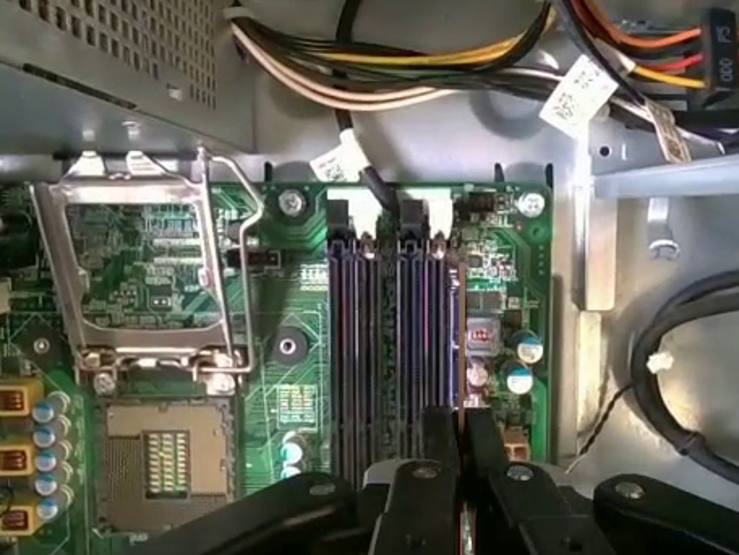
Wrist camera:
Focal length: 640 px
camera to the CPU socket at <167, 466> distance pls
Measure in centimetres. Its depth is about 20.3 centimetres.
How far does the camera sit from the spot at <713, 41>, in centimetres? The spot at <713, 41> sits about 16.0 centimetres away.
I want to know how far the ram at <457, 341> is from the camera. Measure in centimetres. Depth: 18.9 centimetres.
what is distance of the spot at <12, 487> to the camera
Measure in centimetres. Somewhere near 20.4 centimetres.
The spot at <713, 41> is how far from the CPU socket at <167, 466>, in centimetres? roughly 19.9 centimetres
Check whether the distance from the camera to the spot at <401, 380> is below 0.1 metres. No
